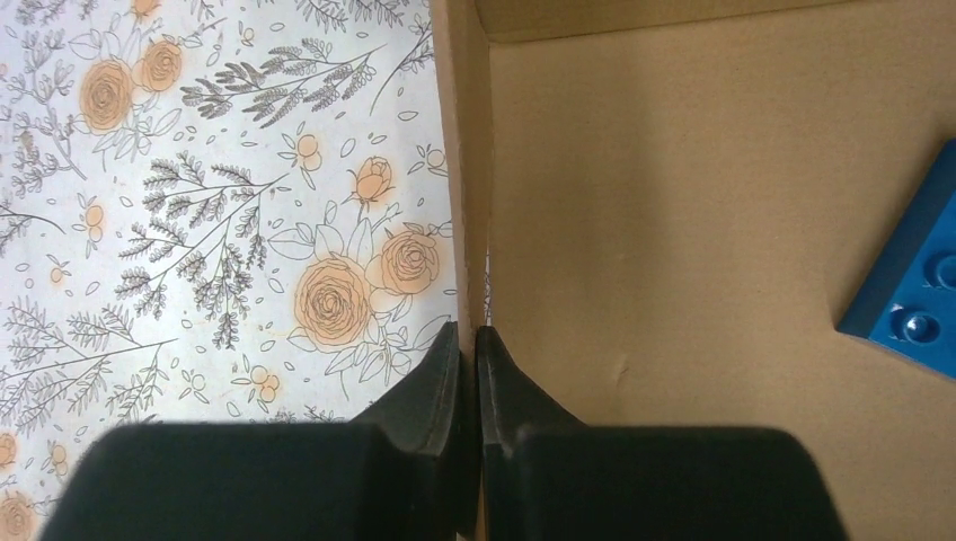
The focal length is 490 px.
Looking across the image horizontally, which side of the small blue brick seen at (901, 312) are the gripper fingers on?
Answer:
Left.
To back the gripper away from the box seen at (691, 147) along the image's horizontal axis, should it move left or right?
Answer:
Left.
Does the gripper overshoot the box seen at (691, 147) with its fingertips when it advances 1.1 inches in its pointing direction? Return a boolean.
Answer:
False
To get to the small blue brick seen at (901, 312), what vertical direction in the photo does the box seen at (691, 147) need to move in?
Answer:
Down.
